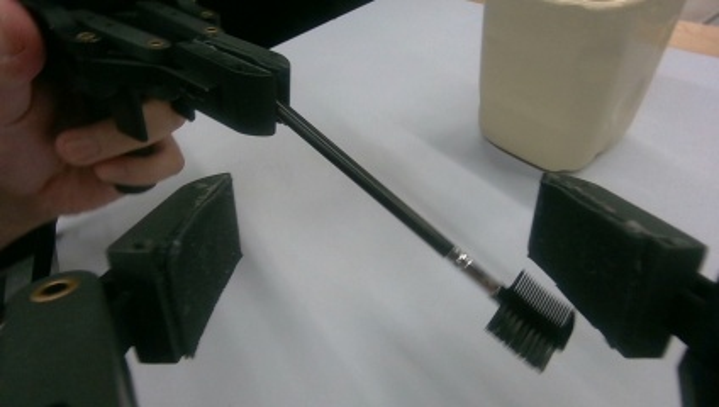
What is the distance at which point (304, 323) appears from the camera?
0.667 ft

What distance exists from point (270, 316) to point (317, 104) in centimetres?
21.6

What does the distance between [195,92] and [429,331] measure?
0.153 metres

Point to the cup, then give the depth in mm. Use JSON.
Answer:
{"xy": [567, 77], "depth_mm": 189}

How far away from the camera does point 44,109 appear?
0.170 metres

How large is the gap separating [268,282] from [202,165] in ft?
0.488

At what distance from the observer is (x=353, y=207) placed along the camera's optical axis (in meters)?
0.256

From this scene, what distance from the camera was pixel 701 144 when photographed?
0.787 ft

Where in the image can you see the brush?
(373, 192)

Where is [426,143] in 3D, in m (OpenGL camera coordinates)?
(0.053, 0.047, -0.288)

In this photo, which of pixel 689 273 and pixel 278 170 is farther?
pixel 278 170

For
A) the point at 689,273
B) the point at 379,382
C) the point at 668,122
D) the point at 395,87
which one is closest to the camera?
the point at 689,273

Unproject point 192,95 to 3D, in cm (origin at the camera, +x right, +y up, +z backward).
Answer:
(-6.1, 3.9, -13.5)

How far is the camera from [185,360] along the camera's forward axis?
7.90 inches

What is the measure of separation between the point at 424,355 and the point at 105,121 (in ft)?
0.630

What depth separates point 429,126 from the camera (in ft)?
0.990

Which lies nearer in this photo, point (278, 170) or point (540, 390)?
point (540, 390)

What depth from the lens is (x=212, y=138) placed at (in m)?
0.346

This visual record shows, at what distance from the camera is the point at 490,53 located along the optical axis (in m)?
0.220
